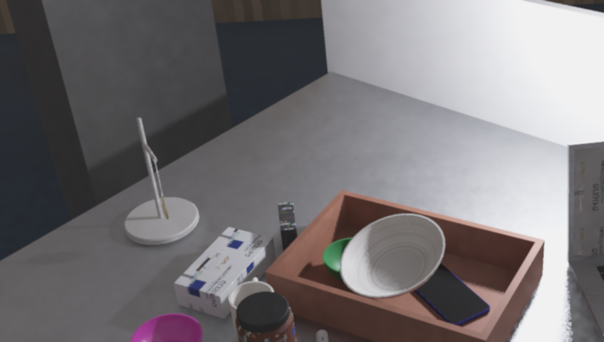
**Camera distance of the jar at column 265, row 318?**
1.27 metres

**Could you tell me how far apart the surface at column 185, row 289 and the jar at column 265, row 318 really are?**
0.26 metres

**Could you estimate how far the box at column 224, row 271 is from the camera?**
1.51 metres

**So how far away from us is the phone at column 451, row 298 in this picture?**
1.45 metres

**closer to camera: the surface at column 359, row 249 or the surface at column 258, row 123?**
the surface at column 359, row 249

